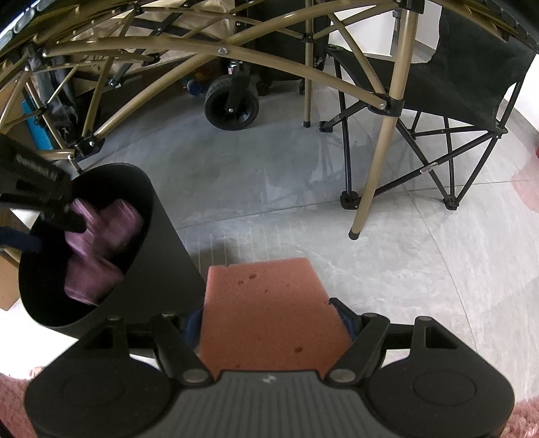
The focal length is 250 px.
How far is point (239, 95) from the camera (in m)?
0.621
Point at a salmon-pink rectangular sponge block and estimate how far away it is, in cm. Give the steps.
Pixel: (268, 317)
Edges: (202, 317), (339, 317)
Apparent span = 339 − 202 = 137 px
True span ≈ 6.2 cm
Depth = focal length × true span / apparent span = 250 × 6.2 / 137 = 11.3 cm
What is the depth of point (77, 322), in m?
0.160
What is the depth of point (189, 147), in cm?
70.6
